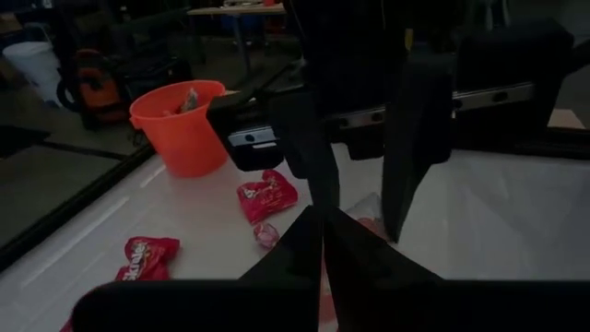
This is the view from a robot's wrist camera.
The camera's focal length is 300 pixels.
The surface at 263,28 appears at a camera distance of 3.48 m.
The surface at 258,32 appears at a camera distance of 3.52 m.
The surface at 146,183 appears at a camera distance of 0.49 m.
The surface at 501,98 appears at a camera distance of 0.15 m.
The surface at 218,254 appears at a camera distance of 0.36 m.
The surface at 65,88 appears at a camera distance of 2.62 m.
